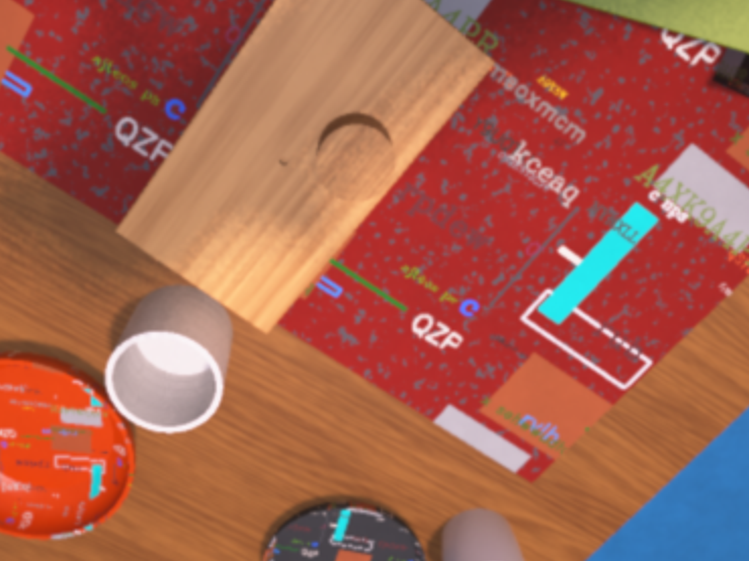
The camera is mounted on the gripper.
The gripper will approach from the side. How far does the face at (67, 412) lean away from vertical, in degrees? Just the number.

90

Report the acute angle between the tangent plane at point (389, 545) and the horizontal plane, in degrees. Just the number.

0

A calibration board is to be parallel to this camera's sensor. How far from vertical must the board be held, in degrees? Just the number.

66

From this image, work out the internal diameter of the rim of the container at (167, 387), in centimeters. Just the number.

5.8

